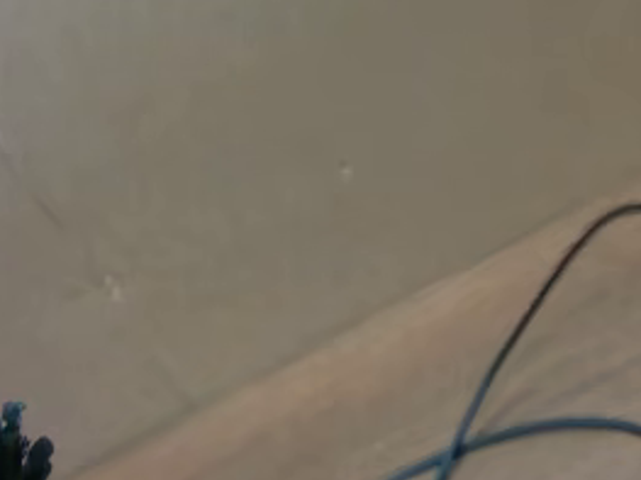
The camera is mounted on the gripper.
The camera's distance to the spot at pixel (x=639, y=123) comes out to 564 millimeters.
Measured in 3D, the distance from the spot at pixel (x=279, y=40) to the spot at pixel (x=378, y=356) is 233 millimeters.
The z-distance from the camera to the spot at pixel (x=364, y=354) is 586 millimeters.
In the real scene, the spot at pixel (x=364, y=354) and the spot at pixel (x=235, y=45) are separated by 238 millimeters, point to point.
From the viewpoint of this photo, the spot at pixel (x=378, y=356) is 574 millimeters away.
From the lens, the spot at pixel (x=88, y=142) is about 554 millimeters away.
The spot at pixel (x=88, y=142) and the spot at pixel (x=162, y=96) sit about 60 millimeters from each other.
